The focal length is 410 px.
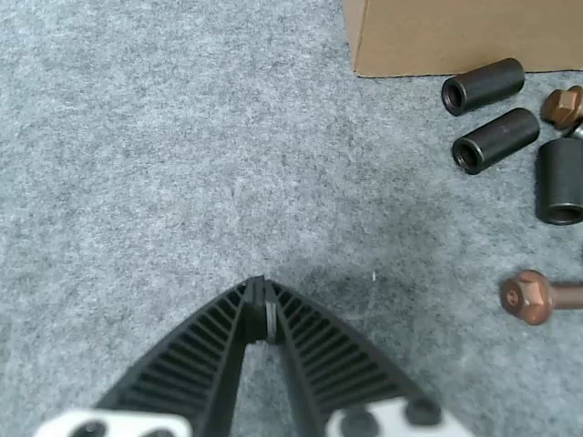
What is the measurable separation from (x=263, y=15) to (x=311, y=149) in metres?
0.10

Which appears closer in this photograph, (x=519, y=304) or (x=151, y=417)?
(x=151, y=417)

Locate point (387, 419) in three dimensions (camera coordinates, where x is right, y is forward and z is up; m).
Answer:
(0.017, 0.074, -0.036)

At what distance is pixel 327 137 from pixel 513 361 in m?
0.12

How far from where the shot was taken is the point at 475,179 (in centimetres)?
18.8

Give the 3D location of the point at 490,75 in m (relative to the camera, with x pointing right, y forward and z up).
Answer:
(0.094, 0.195, 0.067)

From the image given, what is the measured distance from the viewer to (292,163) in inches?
7.56

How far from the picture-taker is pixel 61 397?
0.15 m

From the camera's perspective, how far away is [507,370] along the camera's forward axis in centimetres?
15.4

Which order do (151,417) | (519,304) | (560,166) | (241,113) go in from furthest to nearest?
(241,113)
(560,166)
(519,304)
(151,417)

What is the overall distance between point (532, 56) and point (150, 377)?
0.22m

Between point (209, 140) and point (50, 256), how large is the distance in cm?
8.5

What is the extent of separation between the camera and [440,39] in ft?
0.64

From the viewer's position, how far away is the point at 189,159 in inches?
7.61

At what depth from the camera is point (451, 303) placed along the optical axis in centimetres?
16.4

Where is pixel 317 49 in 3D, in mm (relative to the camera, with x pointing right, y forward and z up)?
(15, 224, 92)

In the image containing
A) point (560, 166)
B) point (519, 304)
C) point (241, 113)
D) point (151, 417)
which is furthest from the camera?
point (241, 113)

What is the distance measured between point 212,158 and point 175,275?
58 mm

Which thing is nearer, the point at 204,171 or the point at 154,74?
the point at 204,171

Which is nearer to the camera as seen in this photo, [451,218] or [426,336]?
[426,336]

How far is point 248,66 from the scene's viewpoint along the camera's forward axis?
219 mm

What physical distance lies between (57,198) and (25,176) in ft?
0.07

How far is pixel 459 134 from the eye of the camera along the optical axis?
0.20 m
